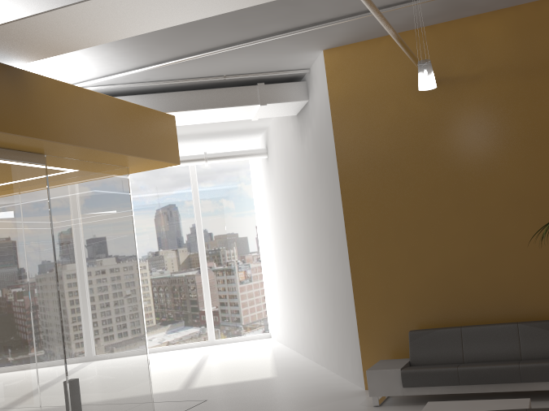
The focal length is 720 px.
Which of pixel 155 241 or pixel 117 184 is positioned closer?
pixel 117 184

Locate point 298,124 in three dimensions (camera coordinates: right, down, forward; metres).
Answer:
(0.39, -1.30, 11.64)

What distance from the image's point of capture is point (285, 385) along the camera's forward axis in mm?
10326

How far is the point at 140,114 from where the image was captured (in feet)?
30.3

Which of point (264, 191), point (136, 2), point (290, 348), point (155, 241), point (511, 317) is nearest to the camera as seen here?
point (136, 2)

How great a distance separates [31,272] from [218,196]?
989 centimetres

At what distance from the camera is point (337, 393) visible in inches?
366

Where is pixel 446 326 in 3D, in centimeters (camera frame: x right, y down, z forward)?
(212, 150, 898)

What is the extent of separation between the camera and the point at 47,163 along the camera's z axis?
26.6 feet

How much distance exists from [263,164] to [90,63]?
7.08m

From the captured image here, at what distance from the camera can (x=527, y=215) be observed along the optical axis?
342 inches

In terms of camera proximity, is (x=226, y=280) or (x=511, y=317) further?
(x=226, y=280)

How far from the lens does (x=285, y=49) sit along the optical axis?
940cm

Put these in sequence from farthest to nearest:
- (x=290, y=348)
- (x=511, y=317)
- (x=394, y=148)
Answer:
(x=290, y=348) → (x=394, y=148) → (x=511, y=317)

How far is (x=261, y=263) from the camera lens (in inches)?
685

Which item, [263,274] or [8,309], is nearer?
[8,309]

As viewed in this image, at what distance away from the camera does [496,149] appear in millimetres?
8843

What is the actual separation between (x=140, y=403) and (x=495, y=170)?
17.5 feet

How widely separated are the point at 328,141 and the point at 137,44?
115 inches

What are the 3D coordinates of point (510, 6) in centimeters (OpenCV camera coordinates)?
(283, -239, 882)

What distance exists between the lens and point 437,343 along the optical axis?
859cm

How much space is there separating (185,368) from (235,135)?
16.0 ft

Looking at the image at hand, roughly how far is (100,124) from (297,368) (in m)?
5.59
